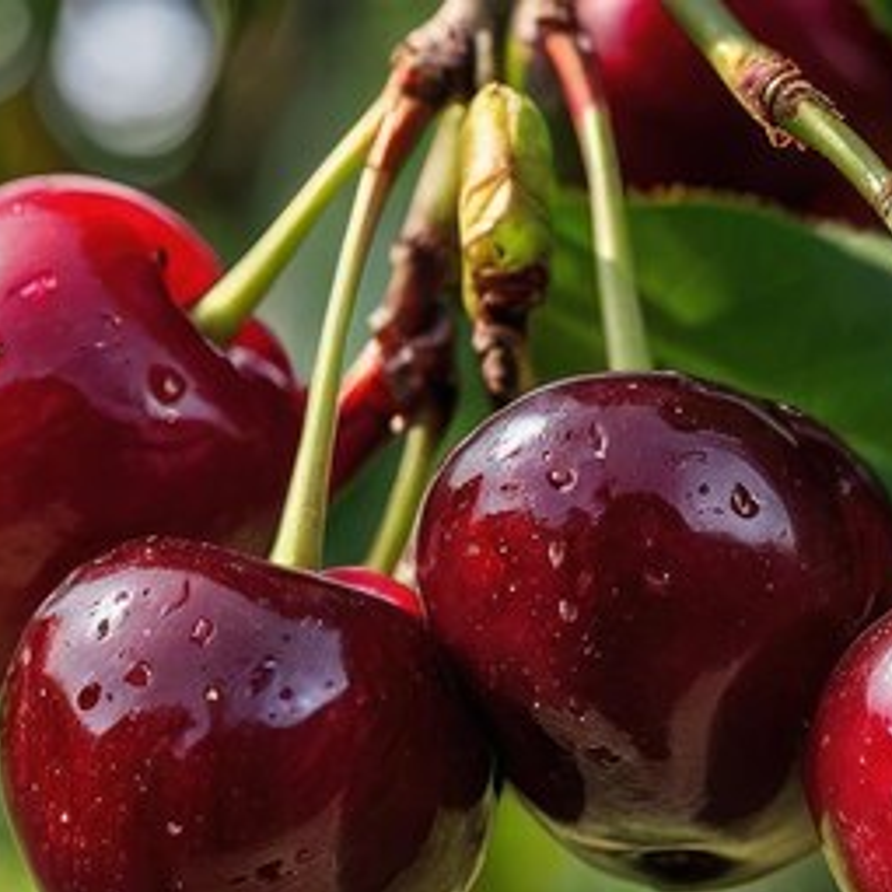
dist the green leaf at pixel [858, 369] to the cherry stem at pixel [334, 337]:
3.7 cm.
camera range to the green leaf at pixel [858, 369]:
22.1 cm.
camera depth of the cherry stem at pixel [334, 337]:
19.6 cm.
